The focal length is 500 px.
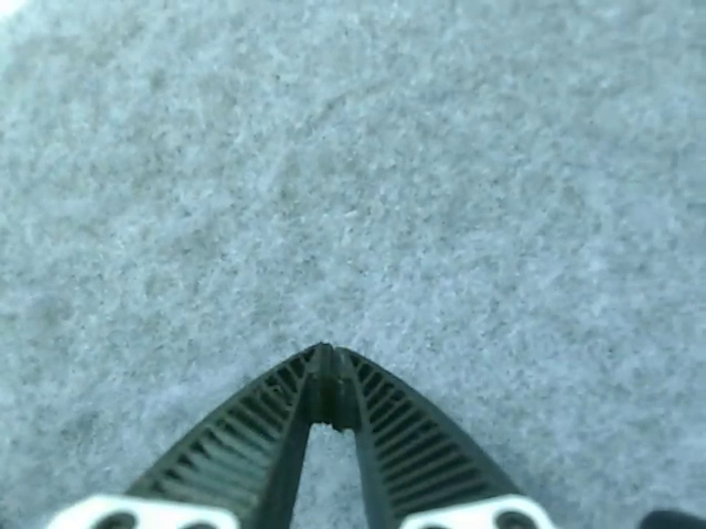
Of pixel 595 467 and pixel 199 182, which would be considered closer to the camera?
pixel 595 467

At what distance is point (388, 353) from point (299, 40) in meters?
0.094

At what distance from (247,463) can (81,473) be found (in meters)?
0.084

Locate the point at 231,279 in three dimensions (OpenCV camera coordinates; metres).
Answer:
(-0.038, 0.004, 0.142)

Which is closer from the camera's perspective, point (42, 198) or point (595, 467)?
point (595, 467)

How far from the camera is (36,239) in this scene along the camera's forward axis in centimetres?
15.1

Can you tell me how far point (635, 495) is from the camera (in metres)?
0.121

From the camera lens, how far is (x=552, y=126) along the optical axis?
136mm

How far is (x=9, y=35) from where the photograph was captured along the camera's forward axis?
6.33 inches

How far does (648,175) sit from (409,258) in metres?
0.066

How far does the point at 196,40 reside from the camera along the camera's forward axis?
0.496 ft

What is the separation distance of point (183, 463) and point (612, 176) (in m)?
0.122

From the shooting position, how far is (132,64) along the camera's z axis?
153 millimetres

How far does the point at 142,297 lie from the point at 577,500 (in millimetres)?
128

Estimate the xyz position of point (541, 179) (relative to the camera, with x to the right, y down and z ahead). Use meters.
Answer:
(0.047, -0.023, 0.135)

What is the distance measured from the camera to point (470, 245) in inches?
5.31

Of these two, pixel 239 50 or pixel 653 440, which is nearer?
pixel 653 440

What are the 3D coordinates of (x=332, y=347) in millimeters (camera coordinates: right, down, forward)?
(-8, 21, 125)

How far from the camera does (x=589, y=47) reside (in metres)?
0.136

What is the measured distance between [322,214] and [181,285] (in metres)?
0.046

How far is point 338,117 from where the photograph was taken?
14.2 centimetres
